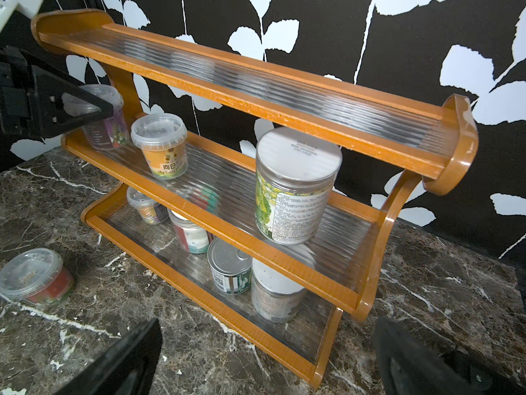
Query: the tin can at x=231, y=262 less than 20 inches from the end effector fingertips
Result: Yes
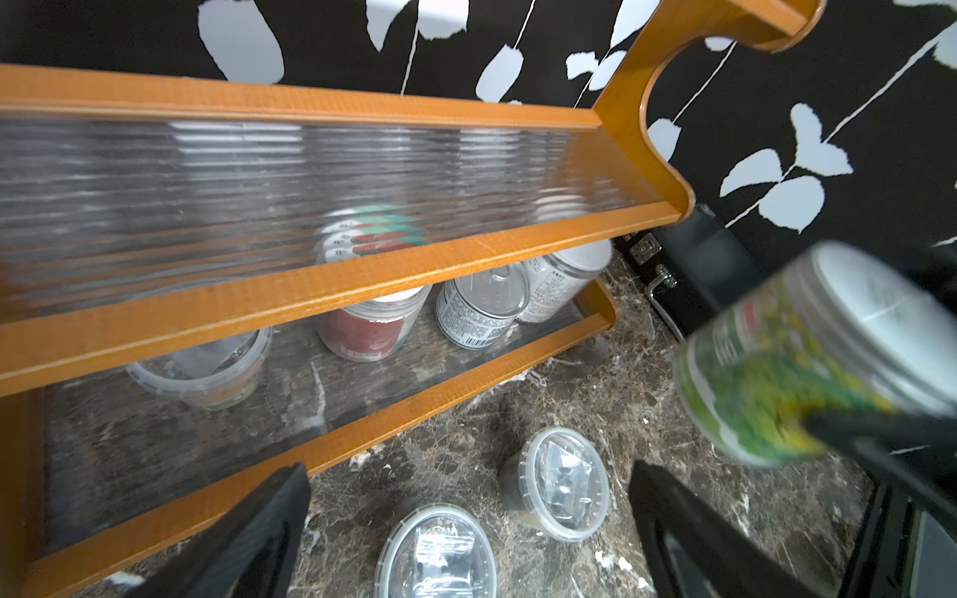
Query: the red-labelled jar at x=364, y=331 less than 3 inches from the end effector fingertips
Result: No
